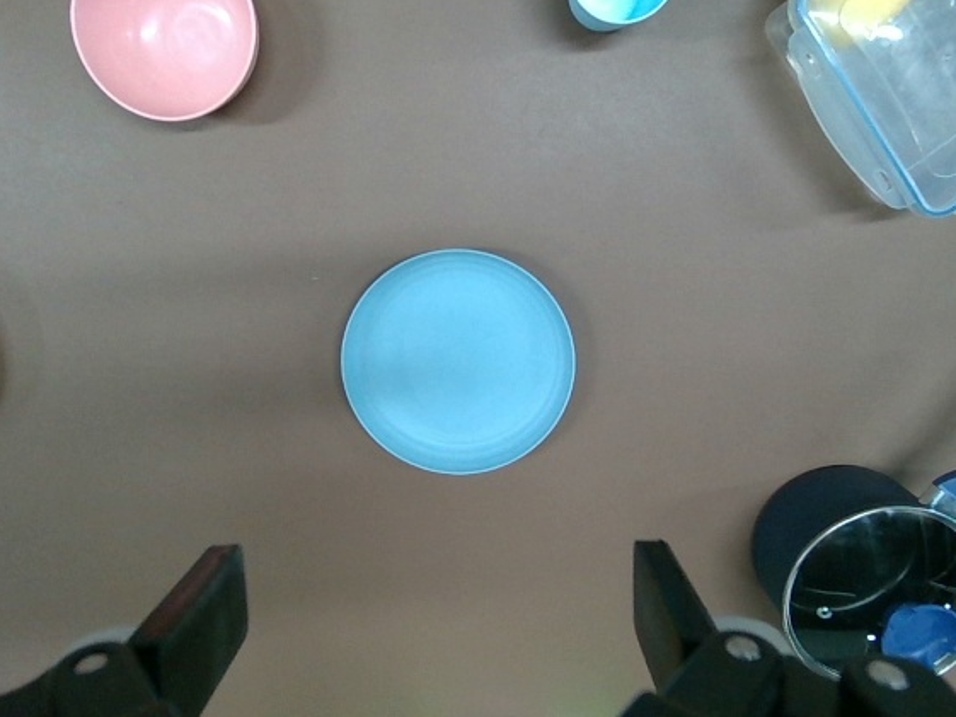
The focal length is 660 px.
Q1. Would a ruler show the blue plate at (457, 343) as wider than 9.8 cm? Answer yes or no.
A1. yes

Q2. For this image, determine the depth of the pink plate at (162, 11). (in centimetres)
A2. 52.1 cm

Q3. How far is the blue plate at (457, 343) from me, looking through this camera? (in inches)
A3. 22.9 in

